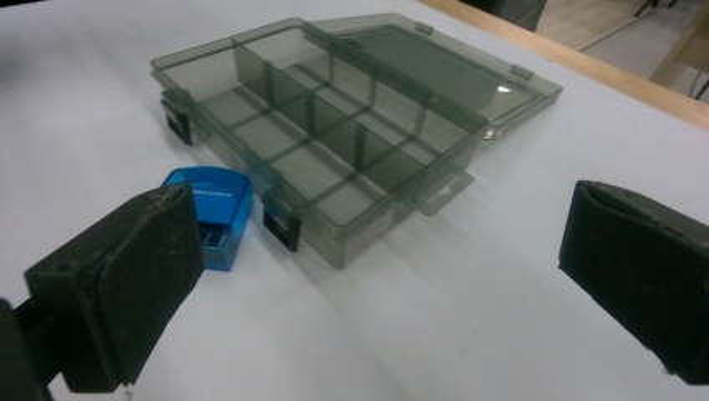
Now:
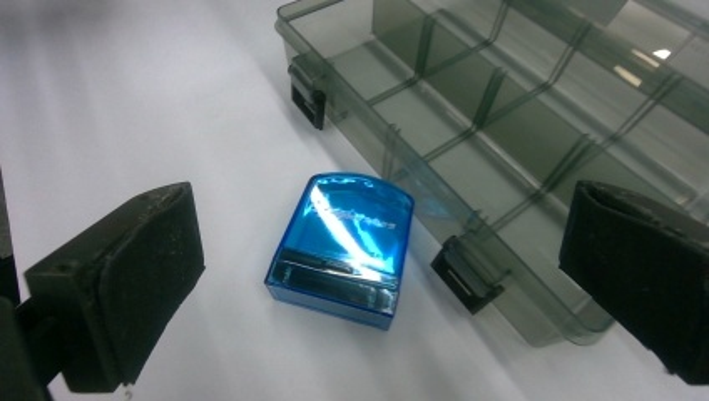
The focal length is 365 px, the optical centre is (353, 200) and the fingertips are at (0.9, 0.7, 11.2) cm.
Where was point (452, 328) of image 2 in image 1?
[279, 265]
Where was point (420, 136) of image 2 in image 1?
[268, 145]
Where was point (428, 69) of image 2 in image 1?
[279, 102]
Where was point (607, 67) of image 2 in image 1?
[395, 88]
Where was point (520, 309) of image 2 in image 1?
[321, 240]
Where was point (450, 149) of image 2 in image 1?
[291, 152]
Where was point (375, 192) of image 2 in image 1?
[219, 176]
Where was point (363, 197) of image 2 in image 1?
[210, 180]
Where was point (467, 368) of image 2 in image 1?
[287, 290]
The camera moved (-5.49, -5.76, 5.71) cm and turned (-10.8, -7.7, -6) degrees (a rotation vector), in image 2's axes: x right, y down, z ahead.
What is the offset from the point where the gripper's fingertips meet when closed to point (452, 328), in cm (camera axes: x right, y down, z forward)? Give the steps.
Same point in image 1: (279, 265)
Lens distortion: small
Corrected for the turn = (279, 265) rotated by (10.8, 7.7, 6) degrees = (327, 190)
Disparity in y = 190 - 328 = -138 px
Pixels from centre = 190 - 200 = -10 px
Depth = (focal length * move down - pixels from centre * move ahead) / disparity = (365 * (-5.76) - (-10) * 5.71) / (-138) = (-2102.4 - (-57.1)) / (-138) = -2045.3 / (-138) = 14.8 cm
Right of the camera = (x - centre x) * depth / focal length = (452 - 353) * 14.8 / 365 = 4.0 cm
Down from the camera = (y - centre y) * depth / focal length = (328 - 200) * 14.8 / 365 = 5.2 cm
Offset = (right, down, depth) - fingertips = (4.0, 5.2, 14.8) - (0.9, 0.7, 11.2) = (3.1, 4.5, 3.6) cm
Would closing now pinch that exact spot? no
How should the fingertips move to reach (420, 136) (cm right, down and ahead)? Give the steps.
Same point in image 1: (268, 145)
Lens distortion: small
Corrected for the turn = (268, 145) rotated by (10.8, 7.7, 6) degrees = (326, 67)
Disparity in x = 326 - 420 = -94 px
Pixels from centre = 326 - 353 = -27 px
Depth = (focal length * move right - pixels from centre * move ahead) / disparity = (365 * (-5.49) - (-27) * 5.71) / (-94) = (-2003.85 - (-154.17)) / (-94) = -1849.68 / (-94) = 19.7 cm
Right of the camera = (x - centre x) * depth / focal length = (420 - 353) * 19.7 / 365 = 3.6 cm
Down from the camera = (y - centre y) * depth / focal length = (136 - 200) * 19.7 / 365 = -3.5 cm
Offset = (right, down, depth) - fingertips = (3.6, -3.5, 19.7) - (0.9, 0.7, 11.2) = (2.7, -4.2, 8.5) cm
Would closing now pinch that exact spot? no
